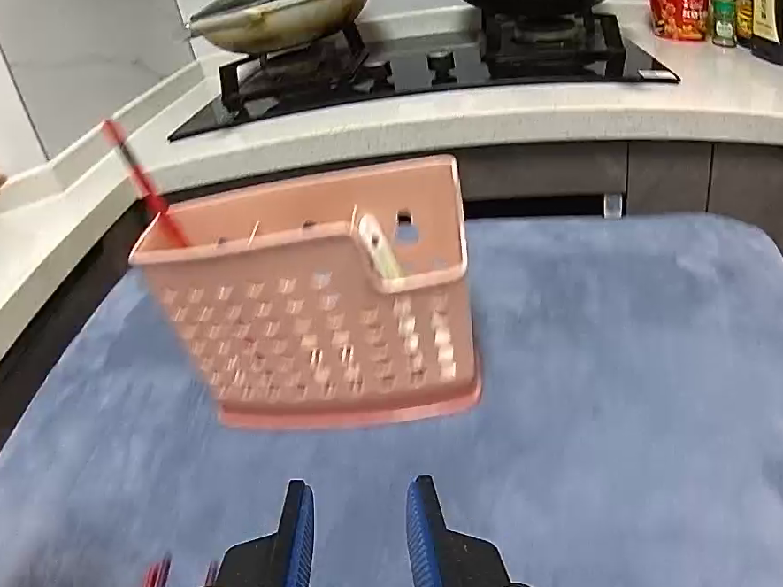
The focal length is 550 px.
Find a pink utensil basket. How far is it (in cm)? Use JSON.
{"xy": [277, 301], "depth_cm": 29.6}
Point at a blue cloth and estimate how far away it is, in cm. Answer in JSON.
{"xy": [665, 453], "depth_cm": 28.6}
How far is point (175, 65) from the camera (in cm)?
103.8
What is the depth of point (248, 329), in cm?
31.3
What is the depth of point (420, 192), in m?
0.302
